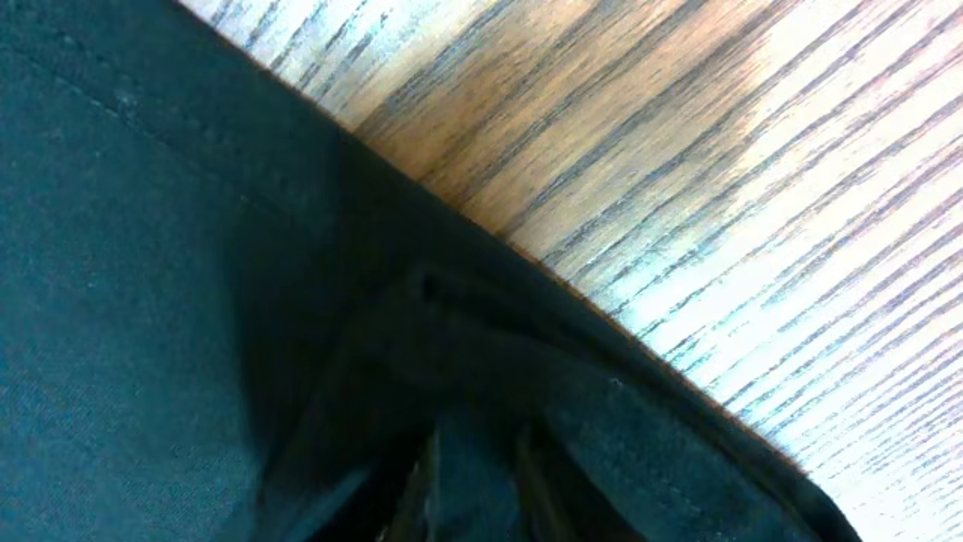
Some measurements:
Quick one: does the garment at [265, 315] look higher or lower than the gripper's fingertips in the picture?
Higher

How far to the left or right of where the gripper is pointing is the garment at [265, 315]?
Left: 1.4 in

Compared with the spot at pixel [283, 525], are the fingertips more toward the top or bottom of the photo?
Top

